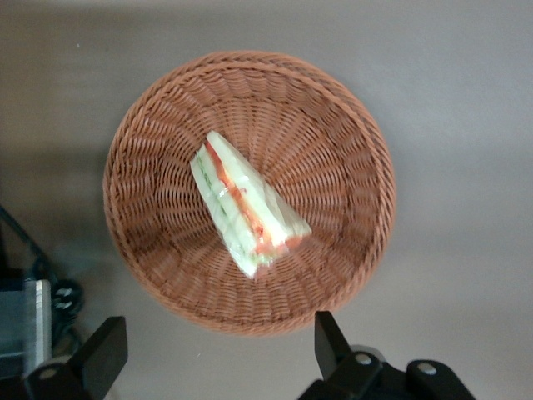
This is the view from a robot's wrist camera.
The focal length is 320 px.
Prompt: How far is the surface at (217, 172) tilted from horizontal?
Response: around 49 degrees

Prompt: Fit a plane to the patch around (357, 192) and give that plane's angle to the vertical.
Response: around 28 degrees

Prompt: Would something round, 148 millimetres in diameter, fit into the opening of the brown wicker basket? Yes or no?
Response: yes

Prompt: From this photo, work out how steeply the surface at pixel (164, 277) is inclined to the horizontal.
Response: around 58 degrees

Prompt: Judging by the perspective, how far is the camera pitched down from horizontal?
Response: around 77 degrees

